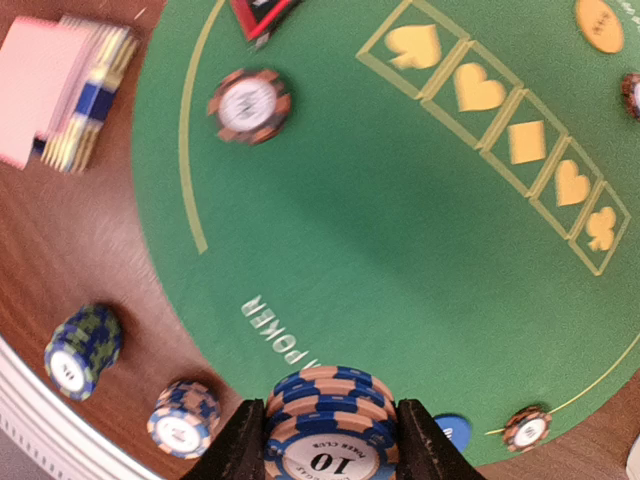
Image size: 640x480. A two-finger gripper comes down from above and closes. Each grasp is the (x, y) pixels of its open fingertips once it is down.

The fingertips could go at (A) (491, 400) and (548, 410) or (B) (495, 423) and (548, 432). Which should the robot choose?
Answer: B

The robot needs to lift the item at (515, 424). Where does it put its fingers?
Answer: [[493, 452], [554, 399]]

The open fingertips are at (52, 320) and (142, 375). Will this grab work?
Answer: Yes

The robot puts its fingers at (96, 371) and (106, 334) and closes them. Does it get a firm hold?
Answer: No

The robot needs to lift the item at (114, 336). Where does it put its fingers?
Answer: [[64, 302], [123, 387]]

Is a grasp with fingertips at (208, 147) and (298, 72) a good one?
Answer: Yes

